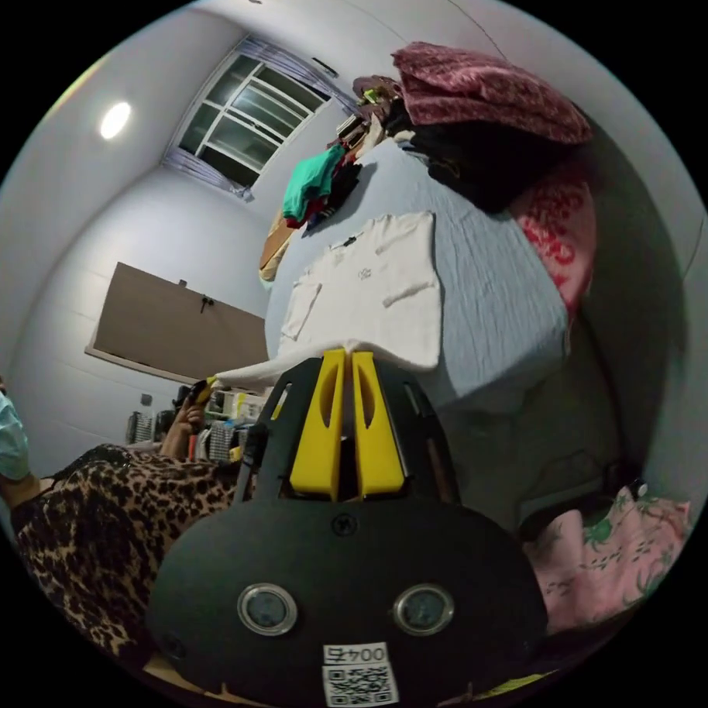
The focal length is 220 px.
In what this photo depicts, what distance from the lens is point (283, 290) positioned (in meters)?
1.01

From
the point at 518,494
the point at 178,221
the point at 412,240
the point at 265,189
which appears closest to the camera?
the point at 412,240

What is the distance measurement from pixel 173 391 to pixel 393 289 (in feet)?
8.83

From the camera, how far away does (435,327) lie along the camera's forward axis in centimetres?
40.9

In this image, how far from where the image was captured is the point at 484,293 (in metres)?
0.36

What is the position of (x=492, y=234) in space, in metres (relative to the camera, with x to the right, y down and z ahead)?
(0.295, -0.258, 0.366)

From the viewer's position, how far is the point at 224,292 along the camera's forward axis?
9.541 ft

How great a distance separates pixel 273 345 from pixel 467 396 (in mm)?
782

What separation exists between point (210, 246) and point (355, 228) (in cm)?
352.6

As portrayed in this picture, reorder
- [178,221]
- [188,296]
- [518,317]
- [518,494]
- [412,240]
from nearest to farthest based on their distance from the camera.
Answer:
[518,317] → [412,240] → [518,494] → [188,296] → [178,221]

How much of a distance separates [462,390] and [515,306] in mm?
177

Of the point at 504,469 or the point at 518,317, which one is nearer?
the point at 518,317

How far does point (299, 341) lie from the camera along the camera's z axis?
0.74 m

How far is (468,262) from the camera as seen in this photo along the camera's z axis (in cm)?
39.5

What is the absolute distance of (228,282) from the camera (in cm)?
301.5

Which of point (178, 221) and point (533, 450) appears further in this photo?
point (178, 221)

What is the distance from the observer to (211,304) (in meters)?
2.15

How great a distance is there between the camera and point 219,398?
203.7 centimetres

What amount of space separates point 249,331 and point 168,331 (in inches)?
39.11

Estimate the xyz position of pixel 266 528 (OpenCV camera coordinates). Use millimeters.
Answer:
(-23, 45, 42)

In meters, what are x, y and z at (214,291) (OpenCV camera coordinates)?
(-2.099, -0.963, 2.802)

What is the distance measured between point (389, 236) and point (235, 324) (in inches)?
93.75
